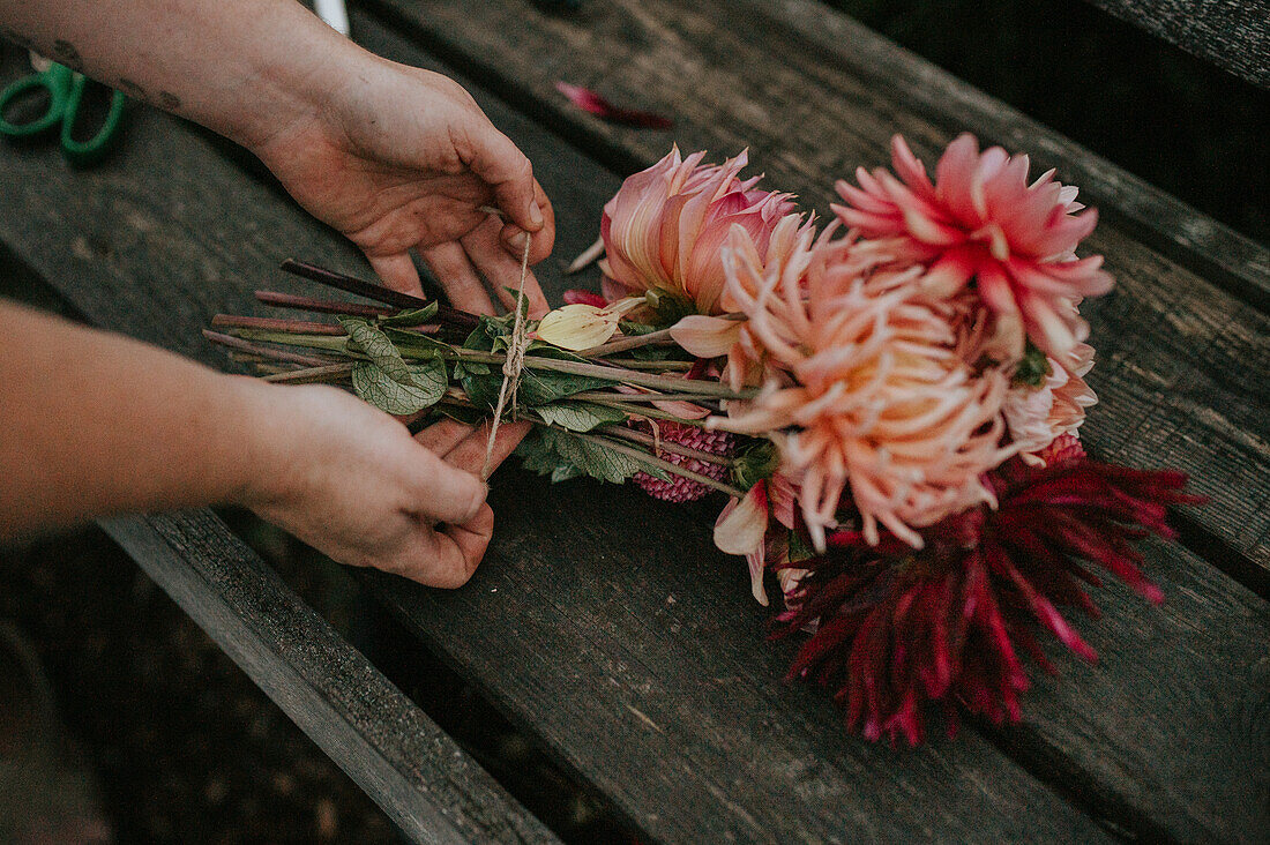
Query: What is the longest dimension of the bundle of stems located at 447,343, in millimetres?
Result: About 271 millimetres
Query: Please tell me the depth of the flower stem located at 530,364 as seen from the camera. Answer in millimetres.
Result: About 477 millimetres
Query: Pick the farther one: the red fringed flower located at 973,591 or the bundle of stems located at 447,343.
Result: The bundle of stems
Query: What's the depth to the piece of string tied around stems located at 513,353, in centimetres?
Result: About 47.0 centimetres
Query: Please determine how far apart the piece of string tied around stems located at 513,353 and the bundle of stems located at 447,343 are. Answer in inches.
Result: About 2.0 inches
